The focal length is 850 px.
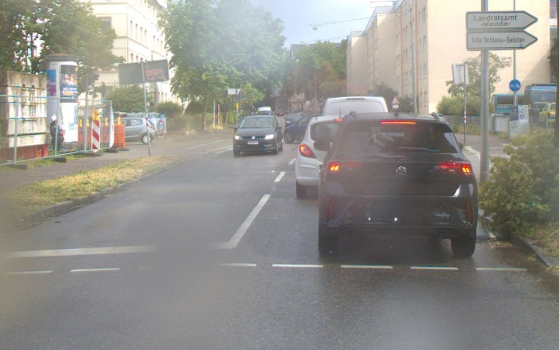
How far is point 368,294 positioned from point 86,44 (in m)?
44.7

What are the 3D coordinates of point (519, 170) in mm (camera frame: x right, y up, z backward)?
(3110, 45, -10804)

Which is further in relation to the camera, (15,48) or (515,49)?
(15,48)

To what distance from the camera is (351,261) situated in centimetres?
897

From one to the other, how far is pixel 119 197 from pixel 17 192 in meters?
2.03

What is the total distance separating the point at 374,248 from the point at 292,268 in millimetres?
891

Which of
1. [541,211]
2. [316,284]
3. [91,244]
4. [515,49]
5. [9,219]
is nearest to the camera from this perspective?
[316,284]

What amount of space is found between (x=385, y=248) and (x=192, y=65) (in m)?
58.8

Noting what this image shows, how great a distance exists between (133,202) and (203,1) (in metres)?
50.0

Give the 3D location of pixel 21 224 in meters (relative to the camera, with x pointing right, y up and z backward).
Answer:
(-3.85, -0.70, -13.07)

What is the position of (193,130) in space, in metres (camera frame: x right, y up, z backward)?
(-6.58, 3.27, -65.41)

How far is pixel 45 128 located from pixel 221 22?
35143 millimetres

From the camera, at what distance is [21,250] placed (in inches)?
424

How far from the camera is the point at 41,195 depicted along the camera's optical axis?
16025mm

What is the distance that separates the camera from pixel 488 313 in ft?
28.5

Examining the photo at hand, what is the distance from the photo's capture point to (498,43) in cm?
1635

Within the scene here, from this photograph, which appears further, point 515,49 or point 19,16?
point 19,16

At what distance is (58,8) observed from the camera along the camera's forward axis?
4084 centimetres

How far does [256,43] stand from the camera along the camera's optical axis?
220 ft

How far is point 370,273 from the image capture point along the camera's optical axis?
8642 millimetres

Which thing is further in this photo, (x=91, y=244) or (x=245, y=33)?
(x=245, y=33)

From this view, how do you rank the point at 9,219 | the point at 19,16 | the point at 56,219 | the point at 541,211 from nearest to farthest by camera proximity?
the point at 541,211 → the point at 9,219 → the point at 56,219 → the point at 19,16

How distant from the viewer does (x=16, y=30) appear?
41.8 m
